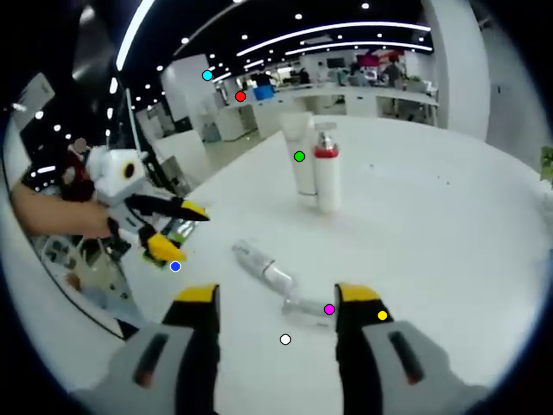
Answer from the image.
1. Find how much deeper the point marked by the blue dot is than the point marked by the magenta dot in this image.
14.3 cm
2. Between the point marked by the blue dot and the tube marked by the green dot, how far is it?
32.5 cm
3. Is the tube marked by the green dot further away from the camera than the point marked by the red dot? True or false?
false
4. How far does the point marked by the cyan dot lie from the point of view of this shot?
356.0 cm
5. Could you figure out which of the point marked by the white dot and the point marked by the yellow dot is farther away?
the point marked by the white dot
